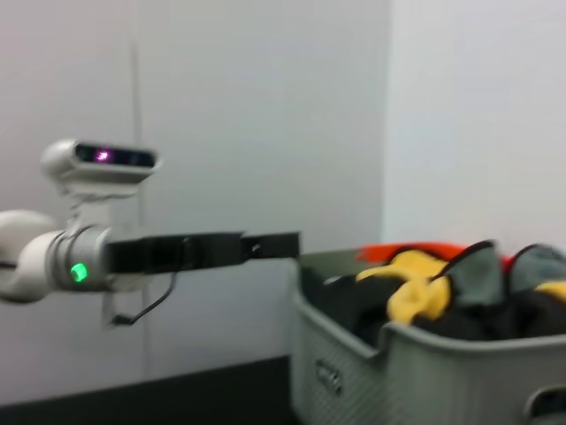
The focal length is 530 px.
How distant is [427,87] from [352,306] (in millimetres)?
385

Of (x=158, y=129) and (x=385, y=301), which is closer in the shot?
(x=385, y=301)

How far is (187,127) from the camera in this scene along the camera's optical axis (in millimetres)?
747

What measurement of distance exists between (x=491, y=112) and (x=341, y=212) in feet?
0.907

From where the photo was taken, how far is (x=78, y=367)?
718mm

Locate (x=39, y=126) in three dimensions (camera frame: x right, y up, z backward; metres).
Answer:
(-0.312, 0.110, -0.676)

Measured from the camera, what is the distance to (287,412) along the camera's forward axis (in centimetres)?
66.5

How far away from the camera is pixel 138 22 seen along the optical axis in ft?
2.327

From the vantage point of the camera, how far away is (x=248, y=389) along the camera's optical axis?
0.724 meters

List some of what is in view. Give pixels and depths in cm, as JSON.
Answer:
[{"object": "box among dark fabric", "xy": [429, 376], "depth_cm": 38.4}, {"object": "towel", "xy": [416, 289], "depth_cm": 53.1}]

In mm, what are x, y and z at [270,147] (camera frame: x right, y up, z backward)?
(-28, 100, -797)

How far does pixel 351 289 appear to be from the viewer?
0.597 m

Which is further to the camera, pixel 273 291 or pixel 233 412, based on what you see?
pixel 273 291

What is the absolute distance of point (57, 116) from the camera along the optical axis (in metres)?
0.683

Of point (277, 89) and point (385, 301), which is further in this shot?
point (277, 89)

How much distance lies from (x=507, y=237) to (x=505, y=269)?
0.199 feet

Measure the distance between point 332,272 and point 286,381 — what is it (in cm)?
17.7

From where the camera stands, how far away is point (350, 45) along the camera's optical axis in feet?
2.731
